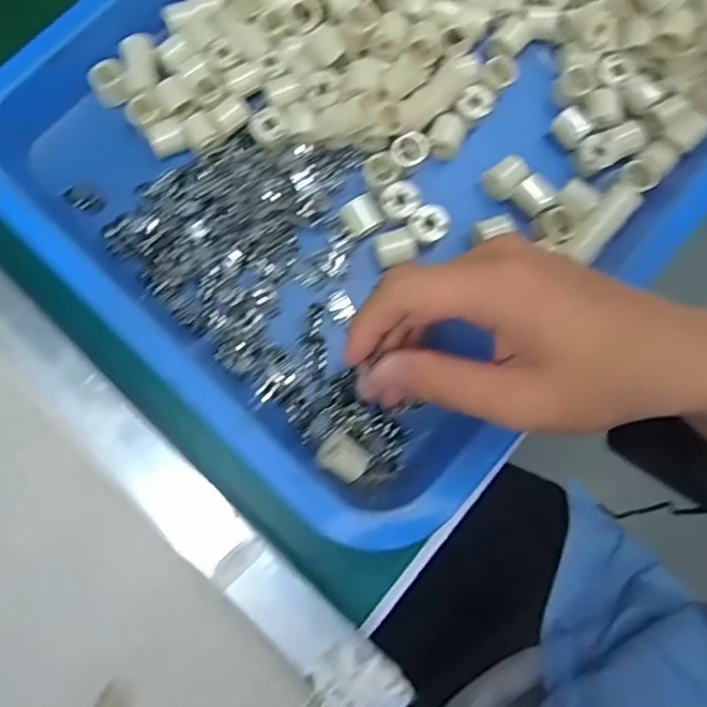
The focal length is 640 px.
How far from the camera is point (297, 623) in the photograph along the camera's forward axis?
32.4cm

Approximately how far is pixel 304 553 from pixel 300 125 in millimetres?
234

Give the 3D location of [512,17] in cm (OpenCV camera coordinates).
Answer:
(9.5, -20.4, 37.5)

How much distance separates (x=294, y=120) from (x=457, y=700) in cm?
39.3

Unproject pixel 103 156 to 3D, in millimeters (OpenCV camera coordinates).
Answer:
(-152, -120, 366)

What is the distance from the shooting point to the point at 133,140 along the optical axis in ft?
1.213

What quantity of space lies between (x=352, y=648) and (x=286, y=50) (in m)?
0.322

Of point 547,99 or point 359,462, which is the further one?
point 547,99

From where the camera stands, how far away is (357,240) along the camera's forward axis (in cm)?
36.0

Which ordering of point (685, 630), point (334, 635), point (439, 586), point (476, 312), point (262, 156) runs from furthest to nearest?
point (439, 586) → point (685, 630) → point (262, 156) → point (334, 635) → point (476, 312)

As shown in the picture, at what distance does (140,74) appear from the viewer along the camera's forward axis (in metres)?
0.359

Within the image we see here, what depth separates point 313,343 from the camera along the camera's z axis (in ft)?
1.166

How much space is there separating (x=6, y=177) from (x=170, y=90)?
0.106 meters

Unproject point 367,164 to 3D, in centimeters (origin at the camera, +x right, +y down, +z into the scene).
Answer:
(0.7, -10.8, 35.4)

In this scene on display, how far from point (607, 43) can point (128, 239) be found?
0.997ft

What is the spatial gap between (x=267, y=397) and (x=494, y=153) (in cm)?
19.9

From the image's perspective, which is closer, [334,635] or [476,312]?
[476,312]

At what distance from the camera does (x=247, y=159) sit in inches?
14.05

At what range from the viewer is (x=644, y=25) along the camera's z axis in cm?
36.4

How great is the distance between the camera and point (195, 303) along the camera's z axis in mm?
352

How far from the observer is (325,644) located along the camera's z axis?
324 millimetres

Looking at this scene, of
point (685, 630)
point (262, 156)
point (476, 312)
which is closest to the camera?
point (476, 312)
